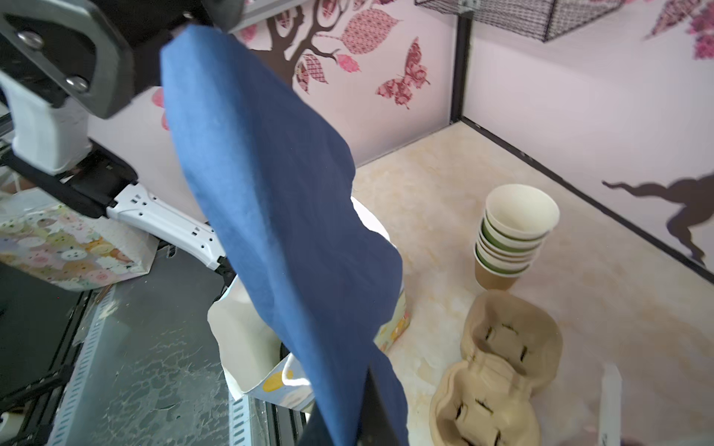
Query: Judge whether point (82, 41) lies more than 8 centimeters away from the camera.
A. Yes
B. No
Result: A.
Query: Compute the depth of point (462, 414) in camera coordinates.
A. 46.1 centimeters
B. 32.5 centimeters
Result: B.
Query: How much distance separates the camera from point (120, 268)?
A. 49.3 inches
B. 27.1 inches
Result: B.
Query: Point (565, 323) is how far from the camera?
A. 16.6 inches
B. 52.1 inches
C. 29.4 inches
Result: A.
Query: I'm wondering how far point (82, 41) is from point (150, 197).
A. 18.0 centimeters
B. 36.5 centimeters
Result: B.
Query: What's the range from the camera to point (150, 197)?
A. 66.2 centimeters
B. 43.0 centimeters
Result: B.
